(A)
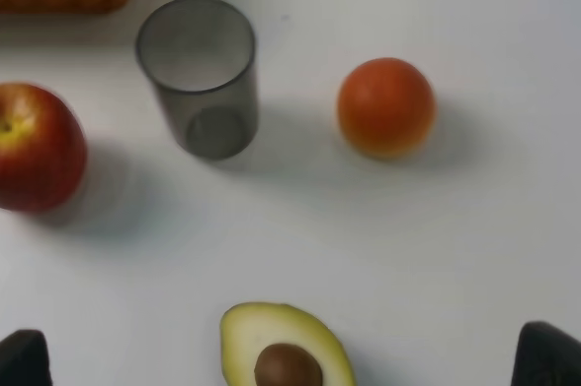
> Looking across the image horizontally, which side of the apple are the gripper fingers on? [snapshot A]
Right.
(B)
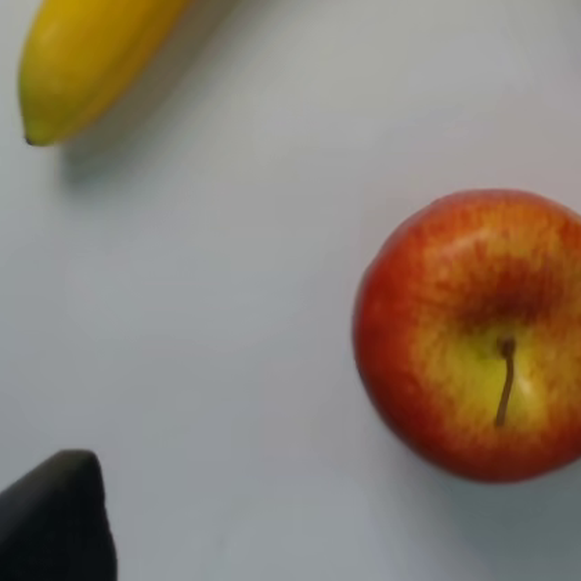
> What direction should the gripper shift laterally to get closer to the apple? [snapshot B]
Right.
